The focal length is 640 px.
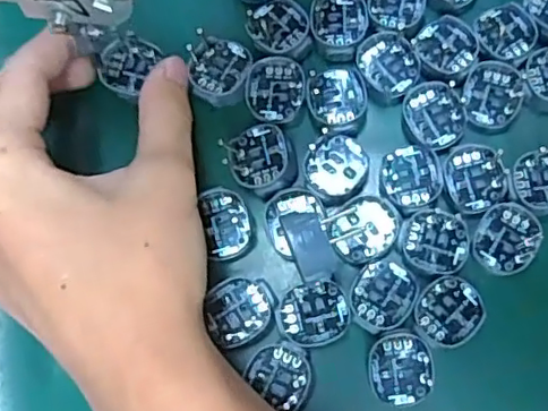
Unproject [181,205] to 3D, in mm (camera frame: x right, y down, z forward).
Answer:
(-31, 0, 233)

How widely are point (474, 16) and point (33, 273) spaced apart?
201mm

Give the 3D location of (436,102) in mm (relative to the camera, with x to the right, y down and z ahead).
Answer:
(69, -44, 265)

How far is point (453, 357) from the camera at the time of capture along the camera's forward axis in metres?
0.24

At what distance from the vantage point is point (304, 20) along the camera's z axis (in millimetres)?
279

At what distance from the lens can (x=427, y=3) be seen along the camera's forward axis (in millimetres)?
273

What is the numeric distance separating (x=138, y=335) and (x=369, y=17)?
16.1cm

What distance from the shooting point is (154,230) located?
0.22 metres

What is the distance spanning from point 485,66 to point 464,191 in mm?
55

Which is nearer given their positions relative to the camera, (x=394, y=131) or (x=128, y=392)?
(x=128, y=392)

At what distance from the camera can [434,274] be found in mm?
250

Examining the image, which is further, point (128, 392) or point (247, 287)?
point (247, 287)

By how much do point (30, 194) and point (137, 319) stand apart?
0.176 ft

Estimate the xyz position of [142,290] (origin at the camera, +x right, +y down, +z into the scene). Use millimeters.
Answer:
(-41, 27, 216)

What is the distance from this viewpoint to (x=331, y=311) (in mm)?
254

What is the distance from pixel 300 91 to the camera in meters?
0.27

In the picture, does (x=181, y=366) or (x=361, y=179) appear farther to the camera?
(x=361, y=179)

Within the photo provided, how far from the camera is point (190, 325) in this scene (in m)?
0.22

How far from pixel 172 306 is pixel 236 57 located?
11.6cm

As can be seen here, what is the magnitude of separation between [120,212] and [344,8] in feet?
0.43

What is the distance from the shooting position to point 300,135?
27.0cm
